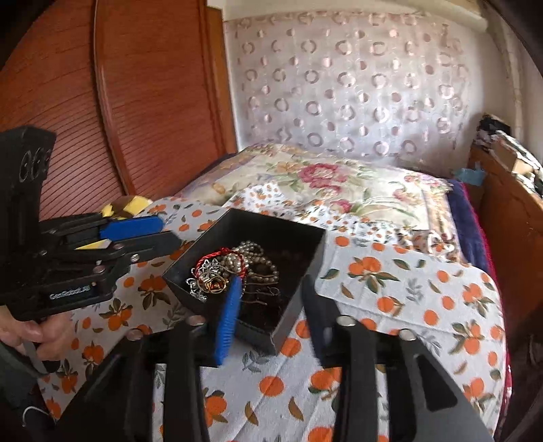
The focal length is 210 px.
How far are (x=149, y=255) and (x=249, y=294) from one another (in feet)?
0.395

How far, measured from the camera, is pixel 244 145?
2.275 meters

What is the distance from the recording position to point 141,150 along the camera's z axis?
2.598 ft

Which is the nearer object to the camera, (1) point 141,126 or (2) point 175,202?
(2) point 175,202

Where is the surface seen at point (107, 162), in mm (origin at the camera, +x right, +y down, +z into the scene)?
(-708, -291, 667)

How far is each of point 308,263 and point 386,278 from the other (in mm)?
100

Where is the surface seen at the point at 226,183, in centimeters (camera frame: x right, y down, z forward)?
(-20.9, -22.0, 97.0)

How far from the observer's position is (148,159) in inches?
33.31

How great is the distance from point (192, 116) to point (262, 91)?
1.144 meters

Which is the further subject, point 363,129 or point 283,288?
point 363,129

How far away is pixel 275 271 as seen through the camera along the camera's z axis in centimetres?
24.0

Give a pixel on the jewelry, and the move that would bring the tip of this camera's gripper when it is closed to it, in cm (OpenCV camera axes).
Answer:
(231, 269), offset (-4.4, 0.7, 9.7)

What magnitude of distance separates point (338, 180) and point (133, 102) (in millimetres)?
1065

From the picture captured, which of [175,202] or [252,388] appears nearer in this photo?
[252,388]

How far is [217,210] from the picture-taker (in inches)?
14.53

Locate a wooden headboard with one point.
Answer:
(102, 102)

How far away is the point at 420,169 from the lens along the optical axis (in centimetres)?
154.8

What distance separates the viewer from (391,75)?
3.914 feet

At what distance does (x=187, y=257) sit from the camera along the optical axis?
214 mm
